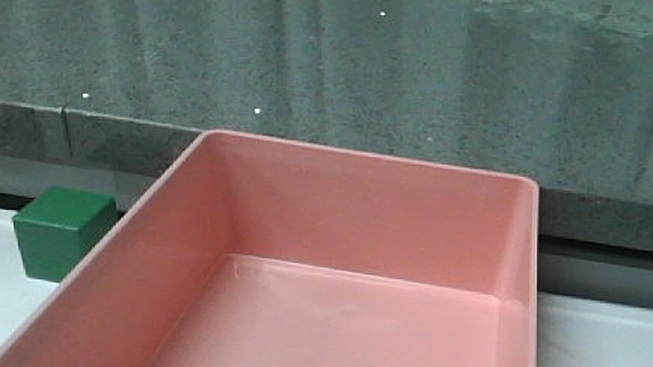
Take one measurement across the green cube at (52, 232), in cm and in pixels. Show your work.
Actual span ≈ 6.8 cm
Edges: (23, 262), (92, 193)
Apparent span = √((92 - 23)² + (262 - 193)²) = 98 px
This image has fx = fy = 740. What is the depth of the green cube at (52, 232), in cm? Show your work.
Depth = focal length × actual span / apparent span = 740 × 6.8 / 98 = 51.3 cm
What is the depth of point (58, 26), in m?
0.681
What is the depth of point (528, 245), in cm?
47.4
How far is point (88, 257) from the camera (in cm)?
39.2
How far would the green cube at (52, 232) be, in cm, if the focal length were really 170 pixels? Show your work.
Depth = focal length × actual span / apparent span = 170 × 6.8 / 98 = 11.8 cm
